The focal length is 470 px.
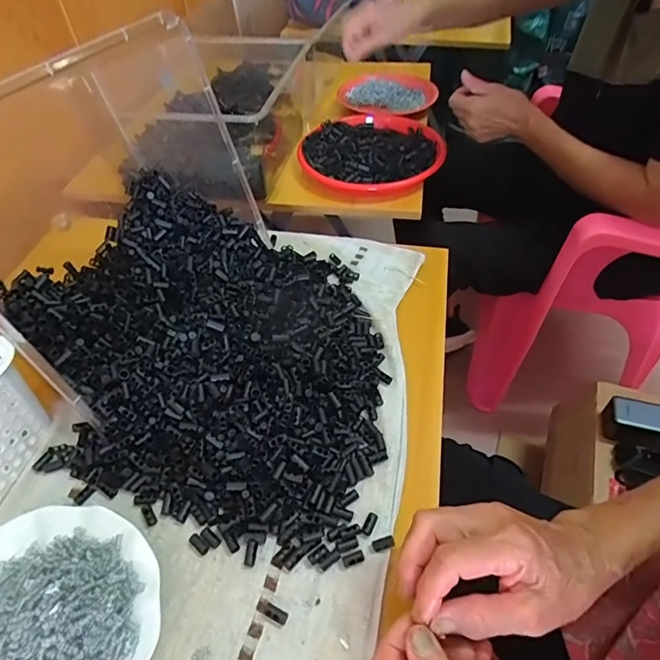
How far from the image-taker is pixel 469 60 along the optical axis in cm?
144.5

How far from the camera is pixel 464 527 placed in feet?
1.022

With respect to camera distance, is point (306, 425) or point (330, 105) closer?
point (306, 425)

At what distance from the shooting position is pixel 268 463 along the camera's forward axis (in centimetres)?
42.9

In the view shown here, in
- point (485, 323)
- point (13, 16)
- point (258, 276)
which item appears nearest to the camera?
point (258, 276)

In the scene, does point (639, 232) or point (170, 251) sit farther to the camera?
point (639, 232)

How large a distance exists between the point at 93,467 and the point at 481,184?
805 millimetres

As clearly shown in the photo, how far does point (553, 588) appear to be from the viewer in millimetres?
291

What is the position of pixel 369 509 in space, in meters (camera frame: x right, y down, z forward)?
(0.035, 0.159, 0.417)

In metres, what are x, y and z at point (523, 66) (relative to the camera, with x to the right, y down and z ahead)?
(0.614, -0.836, 1.497)

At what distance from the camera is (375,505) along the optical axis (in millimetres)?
419

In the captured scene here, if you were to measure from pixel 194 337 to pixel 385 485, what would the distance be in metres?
0.237

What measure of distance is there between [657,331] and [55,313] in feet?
3.250

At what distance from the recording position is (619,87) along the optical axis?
2.103 ft

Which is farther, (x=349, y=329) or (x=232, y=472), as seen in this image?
(x=349, y=329)

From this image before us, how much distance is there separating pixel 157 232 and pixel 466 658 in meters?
0.516

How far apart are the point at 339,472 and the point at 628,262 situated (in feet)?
1.949

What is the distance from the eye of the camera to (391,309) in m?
0.572

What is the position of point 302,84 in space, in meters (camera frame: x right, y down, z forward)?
(-0.052, -0.472, 0.907)

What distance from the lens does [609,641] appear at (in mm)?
397

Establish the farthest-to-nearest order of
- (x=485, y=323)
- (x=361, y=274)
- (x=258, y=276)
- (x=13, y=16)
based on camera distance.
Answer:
(x=485, y=323) > (x=13, y=16) > (x=361, y=274) > (x=258, y=276)

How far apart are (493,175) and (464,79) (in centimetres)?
19.4

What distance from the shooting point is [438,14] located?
102.1 centimetres
